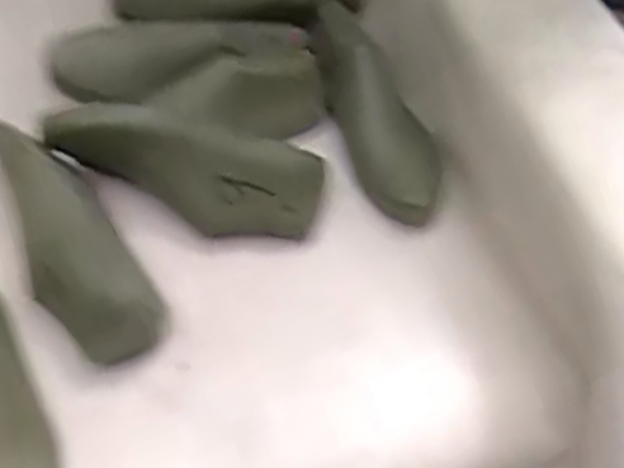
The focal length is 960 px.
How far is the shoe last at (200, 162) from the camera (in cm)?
85.5
